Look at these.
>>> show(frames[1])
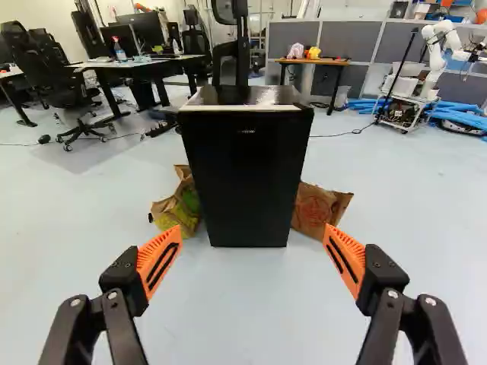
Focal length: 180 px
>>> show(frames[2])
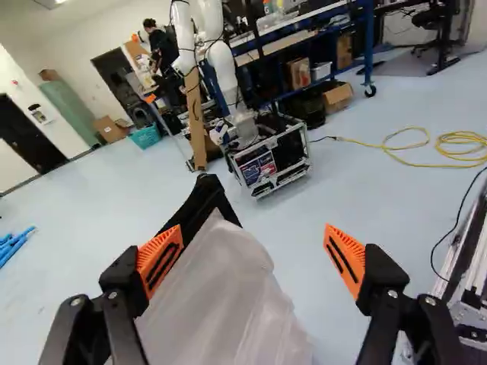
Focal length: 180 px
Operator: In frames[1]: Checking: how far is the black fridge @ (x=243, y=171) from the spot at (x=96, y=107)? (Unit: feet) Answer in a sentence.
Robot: Going straight from the black fridge @ (x=243, y=171) to the spot at (x=96, y=107) covers 13.7 feet.
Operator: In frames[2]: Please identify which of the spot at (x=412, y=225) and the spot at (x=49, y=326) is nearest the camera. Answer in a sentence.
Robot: Of the spot at (x=412, y=225) and the spot at (x=49, y=326), the camera is closer to the spot at (x=412, y=225).
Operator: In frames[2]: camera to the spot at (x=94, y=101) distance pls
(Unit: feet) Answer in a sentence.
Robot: The image puts the spot at (x=94, y=101) at a depth of 17.4 feet.
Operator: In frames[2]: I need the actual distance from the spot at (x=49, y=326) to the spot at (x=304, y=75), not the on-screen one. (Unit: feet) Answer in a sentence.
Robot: The vector from the spot at (x=49, y=326) to the spot at (x=304, y=75) has a length of 9.6 feet.
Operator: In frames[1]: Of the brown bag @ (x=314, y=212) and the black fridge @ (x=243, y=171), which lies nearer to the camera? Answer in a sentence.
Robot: Looking at the brown bag @ (x=314, y=212) and the black fridge @ (x=243, y=171), the camera sits closer to the black fridge.
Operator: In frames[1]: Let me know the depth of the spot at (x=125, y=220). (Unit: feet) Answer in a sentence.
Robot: From the lens, the spot at (x=125, y=220) is about 4.1 feet away.
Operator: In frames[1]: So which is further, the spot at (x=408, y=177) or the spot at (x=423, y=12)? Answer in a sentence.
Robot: Of the spot at (x=408, y=177) and the spot at (x=423, y=12), the one farther from the camera is the spot at (x=423, y=12).
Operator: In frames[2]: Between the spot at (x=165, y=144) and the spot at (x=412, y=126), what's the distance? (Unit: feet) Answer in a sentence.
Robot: The actual distance between the spot at (x=165, y=144) and the spot at (x=412, y=126) is close to 11.8 feet.
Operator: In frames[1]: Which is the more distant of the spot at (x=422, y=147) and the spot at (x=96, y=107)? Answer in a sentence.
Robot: Of the spot at (x=422, y=147) and the spot at (x=96, y=107), the more distant from the viewpoint is the spot at (x=96, y=107).
